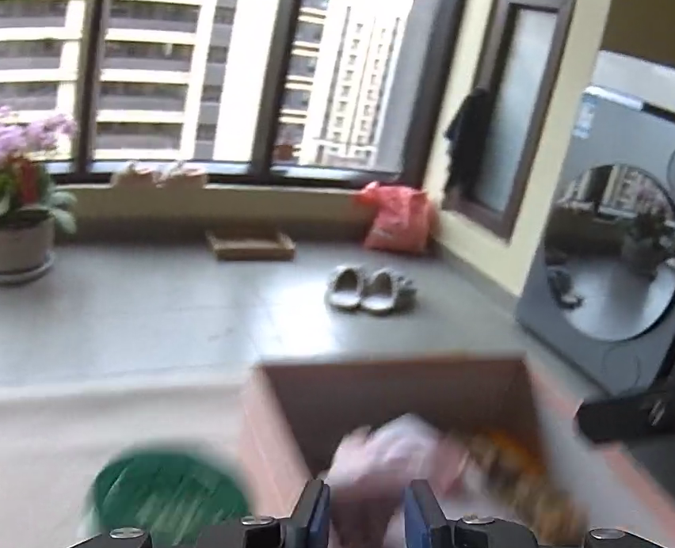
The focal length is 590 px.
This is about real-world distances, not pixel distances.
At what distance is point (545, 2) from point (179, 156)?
1452mm

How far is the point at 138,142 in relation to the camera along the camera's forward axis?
6.769 feet

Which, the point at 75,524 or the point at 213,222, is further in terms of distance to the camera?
the point at 213,222

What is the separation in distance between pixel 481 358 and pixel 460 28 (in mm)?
2233

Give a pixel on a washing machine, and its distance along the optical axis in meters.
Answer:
[624,241], 1.556 meters

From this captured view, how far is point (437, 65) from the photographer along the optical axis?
7.695ft

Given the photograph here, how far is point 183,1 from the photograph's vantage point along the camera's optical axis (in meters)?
1.90

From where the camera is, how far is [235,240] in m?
2.12

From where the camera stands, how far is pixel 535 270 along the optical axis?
1880mm

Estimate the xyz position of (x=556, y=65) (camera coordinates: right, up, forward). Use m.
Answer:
(0.737, 0.738, 1.854)

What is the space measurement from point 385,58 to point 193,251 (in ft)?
3.66

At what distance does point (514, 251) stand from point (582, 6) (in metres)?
0.91

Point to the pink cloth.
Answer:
(394,454)

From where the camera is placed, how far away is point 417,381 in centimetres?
35.6

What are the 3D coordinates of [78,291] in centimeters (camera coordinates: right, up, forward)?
(-75.4, -3.5, 160.4)

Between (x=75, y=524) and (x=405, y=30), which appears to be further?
(x=405, y=30)

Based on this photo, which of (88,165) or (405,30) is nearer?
(88,165)

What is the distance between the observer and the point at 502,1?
2060 millimetres

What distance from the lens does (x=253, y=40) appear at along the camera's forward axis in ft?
6.80
